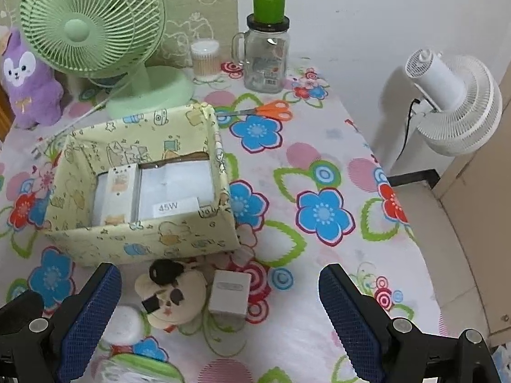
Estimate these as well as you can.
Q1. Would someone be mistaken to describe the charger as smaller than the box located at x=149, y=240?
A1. no

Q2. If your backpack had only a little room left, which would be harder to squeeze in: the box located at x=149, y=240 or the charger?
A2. the box

